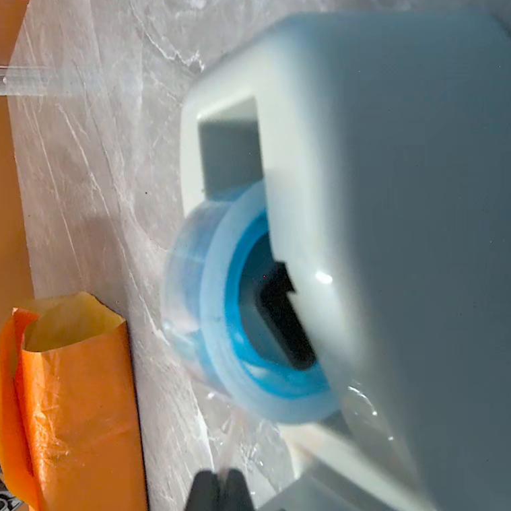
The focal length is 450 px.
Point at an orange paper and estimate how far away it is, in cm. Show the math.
Pixel: (58, 388)
Edges: (8, 485), (143, 466)
Apparent span = sqrt((143 - 8)^2 + (485 - 466)^2) = 136 px
True span ≈ 9.3 cm
Distance = focal length * true span / apparent span = 450 * 9.3 / 136 = 30.8 cm
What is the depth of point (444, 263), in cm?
7.6
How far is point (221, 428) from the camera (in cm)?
22.3
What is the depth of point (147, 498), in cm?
35.3
